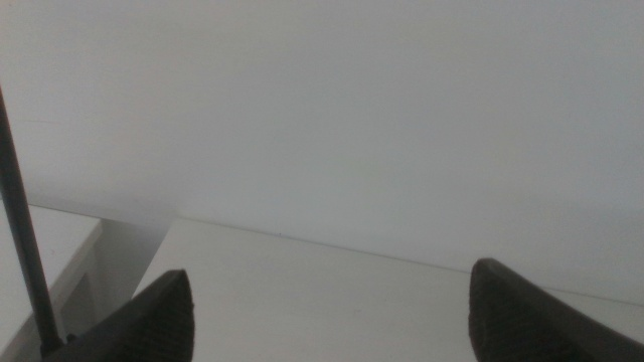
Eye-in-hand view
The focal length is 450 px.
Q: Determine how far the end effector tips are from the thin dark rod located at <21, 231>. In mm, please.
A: 365 millimeters
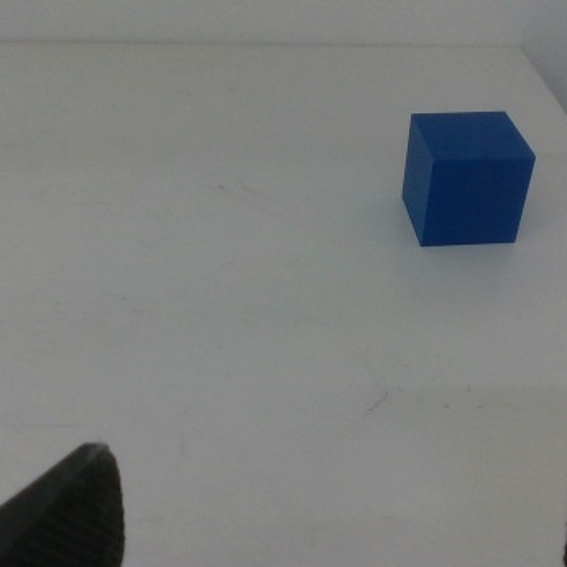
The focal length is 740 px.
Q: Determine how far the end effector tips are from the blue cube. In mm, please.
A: 265 millimeters
